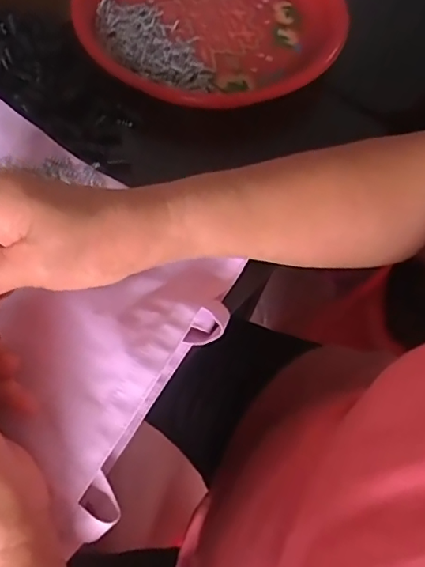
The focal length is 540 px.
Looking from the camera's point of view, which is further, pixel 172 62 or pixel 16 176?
pixel 172 62

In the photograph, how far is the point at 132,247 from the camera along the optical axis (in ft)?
0.883

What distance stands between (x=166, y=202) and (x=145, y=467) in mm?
636

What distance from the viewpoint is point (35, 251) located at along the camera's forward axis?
0.809ft

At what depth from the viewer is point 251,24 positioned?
49.1 centimetres

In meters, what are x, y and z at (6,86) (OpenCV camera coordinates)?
(-0.165, -0.157, 0.405)

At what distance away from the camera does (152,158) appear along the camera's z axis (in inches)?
17.35

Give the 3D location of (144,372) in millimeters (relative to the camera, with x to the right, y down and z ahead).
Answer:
(-41, 51, 310)

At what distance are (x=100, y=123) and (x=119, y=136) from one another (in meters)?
0.018

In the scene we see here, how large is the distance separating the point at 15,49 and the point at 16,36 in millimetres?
18

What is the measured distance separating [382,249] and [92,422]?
0.207 meters

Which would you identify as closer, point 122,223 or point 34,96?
point 122,223

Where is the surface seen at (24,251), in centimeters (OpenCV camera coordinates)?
(-9.0, -1.6, 24.6)

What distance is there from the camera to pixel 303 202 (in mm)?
324

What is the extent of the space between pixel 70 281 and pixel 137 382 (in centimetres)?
7.9

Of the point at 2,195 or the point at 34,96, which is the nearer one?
the point at 2,195

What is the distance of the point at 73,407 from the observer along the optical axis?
302 mm

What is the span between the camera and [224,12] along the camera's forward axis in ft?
1.616

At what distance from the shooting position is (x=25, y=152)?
38.7cm

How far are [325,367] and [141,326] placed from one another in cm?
21.8

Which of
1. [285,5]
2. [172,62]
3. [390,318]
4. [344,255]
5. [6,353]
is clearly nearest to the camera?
[6,353]

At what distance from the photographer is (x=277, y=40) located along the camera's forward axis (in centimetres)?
48.8

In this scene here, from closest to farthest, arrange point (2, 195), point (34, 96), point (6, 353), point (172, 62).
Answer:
point (2, 195) → point (6, 353) → point (34, 96) → point (172, 62)
